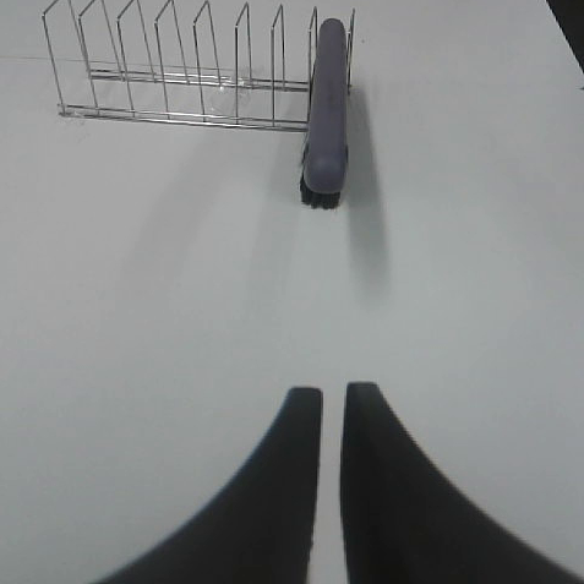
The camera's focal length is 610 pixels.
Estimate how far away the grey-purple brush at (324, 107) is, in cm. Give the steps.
Real size ≈ 2.7 cm
Endpoints: (310, 107), (346, 109)
Apparent size = sqrt((346 - 310)^2 + (109 - 107)^2) = 36 px
Depth = focal length * real size / apparent size = 610 * 2.7 / 36 = 45.8 cm
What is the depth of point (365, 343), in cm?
44.8
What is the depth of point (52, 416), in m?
0.40
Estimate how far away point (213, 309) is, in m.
0.47
